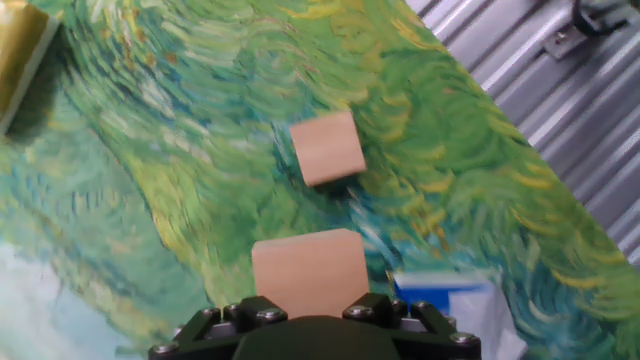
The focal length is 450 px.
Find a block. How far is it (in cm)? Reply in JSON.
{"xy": [330, 155], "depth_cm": 43.2}
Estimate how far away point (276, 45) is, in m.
0.495
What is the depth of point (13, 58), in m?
0.450
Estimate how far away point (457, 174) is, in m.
0.510
